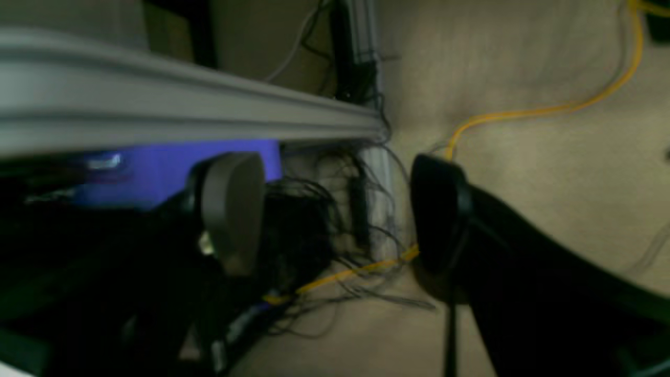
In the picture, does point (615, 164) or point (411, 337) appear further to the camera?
point (411, 337)

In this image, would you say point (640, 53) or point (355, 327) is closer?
point (640, 53)

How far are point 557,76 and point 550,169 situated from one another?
172 millimetres

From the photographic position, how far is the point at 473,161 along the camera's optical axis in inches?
23.63

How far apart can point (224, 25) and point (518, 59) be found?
2.198 ft

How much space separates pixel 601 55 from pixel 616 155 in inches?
6.97

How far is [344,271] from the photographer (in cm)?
73.6

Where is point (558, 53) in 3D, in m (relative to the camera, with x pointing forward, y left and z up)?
(0.514, -0.403, 0.246)

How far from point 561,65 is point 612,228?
0.314 metres

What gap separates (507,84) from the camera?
0.555 meters

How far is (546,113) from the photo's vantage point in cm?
53.4

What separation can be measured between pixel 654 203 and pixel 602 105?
197 mm

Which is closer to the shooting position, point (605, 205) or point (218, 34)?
point (605, 205)

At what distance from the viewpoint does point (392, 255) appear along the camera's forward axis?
688 mm

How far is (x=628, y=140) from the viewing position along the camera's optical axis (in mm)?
498

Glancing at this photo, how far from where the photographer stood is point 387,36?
614 millimetres

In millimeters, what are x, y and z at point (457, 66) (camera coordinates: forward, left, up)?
(584, -248, 249)

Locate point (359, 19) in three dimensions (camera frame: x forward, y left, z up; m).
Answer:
(0.580, -0.048, 0.344)

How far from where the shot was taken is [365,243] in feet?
2.307

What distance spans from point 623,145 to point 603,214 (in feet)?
0.416

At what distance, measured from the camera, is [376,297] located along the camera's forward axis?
2.354 ft
